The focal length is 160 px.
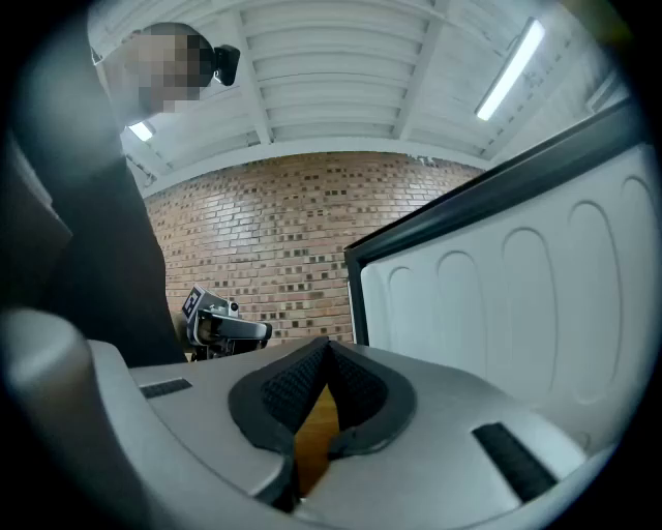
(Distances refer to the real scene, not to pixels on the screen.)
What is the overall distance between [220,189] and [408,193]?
1.784 metres

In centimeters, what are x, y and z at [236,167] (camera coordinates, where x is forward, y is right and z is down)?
(134.2, -94.9, -94.8)

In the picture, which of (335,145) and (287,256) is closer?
(287,256)

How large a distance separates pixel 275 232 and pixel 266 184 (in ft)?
1.649

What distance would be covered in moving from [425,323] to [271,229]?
1.200m

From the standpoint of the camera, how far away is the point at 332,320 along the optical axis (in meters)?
1.010

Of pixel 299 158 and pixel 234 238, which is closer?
pixel 234 238

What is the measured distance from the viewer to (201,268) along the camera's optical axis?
3.531ft

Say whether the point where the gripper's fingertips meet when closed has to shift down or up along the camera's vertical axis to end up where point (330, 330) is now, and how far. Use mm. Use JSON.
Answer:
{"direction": "down", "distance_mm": 435}

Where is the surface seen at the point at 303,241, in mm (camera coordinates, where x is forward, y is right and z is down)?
(1145, -182, -125)

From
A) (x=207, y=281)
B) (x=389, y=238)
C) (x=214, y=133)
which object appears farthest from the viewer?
(x=214, y=133)

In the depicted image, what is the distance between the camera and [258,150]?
138.9cm

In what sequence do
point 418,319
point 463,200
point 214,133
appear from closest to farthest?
1. point 463,200
2. point 418,319
3. point 214,133

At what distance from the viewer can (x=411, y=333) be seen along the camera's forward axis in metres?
0.152

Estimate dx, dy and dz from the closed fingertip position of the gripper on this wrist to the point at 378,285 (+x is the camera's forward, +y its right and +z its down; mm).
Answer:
(83, 70, -19)

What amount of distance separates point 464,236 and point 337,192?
1.272 meters

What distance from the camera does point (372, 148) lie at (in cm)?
142.1

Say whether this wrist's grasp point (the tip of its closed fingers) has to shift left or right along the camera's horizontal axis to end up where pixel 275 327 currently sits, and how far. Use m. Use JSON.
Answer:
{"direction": "left", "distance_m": 0.352}

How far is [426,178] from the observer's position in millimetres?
1346

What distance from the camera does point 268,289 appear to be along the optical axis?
1.054m

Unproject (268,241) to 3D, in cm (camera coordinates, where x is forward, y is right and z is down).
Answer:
(114.2, -45.5, -12.8)

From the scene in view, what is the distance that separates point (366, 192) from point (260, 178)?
3.234ft

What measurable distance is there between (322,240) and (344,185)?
1.813 ft

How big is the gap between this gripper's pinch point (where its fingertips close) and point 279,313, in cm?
101.8

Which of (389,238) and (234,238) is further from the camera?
(234,238)

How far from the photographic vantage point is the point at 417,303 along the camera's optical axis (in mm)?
151

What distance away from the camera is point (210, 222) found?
46.48 inches
